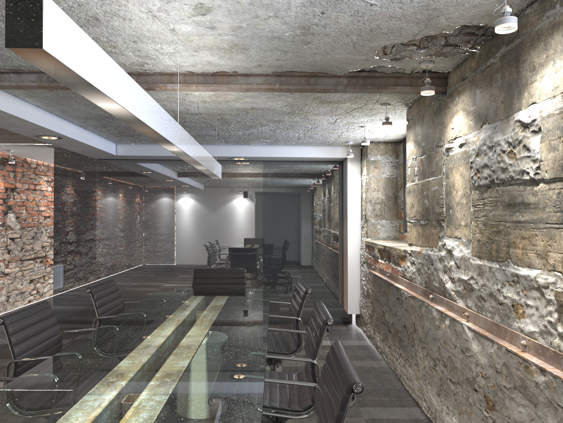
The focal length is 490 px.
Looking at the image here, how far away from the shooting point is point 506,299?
6.82ft

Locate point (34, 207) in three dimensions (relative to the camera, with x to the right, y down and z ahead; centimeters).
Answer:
(-282, -4, 556)

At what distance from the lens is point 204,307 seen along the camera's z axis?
3211 millimetres

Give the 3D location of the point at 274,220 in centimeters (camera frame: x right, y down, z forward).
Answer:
(-9, 11, 605)

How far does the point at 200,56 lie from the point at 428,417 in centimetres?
265

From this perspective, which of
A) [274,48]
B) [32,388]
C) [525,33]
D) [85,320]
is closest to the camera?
[32,388]

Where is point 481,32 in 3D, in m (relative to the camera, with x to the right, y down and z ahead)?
(0.93, -0.83, 2.26)

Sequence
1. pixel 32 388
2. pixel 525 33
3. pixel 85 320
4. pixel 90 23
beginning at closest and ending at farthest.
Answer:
pixel 32 388
pixel 525 33
pixel 90 23
pixel 85 320

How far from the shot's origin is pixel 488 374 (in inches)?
90.8

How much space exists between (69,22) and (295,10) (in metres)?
1.14

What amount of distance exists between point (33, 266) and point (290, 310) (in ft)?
11.4

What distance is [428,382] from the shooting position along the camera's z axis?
10.4 feet

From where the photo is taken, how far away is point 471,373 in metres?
2.49

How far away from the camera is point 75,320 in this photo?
6.03 m

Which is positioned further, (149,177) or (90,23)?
(149,177)

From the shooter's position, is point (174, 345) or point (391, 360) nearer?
point (174, 345)

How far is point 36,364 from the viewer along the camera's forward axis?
2408 mm

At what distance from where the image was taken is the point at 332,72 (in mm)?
2852

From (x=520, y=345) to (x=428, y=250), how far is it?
50.9 inches

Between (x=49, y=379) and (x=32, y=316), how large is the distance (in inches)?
32.3

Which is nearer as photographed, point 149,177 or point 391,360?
point 391,360

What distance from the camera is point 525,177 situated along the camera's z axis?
1927 mm

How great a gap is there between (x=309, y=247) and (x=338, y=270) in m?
0.46
